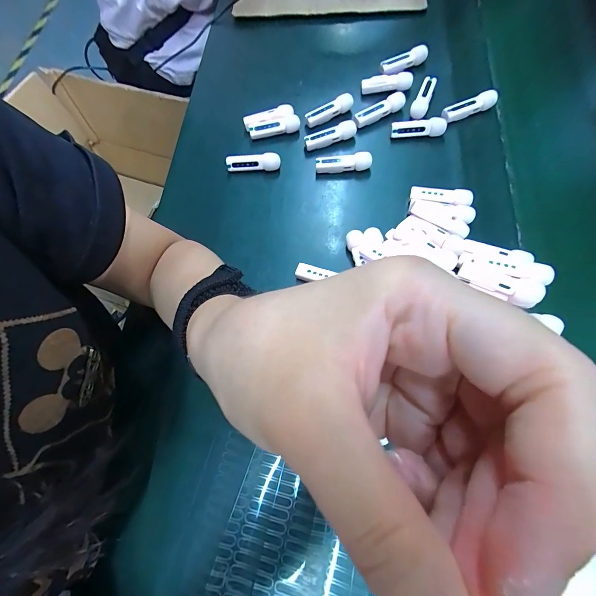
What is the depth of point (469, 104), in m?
0.364
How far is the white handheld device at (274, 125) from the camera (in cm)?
39.0
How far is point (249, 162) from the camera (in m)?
0.365
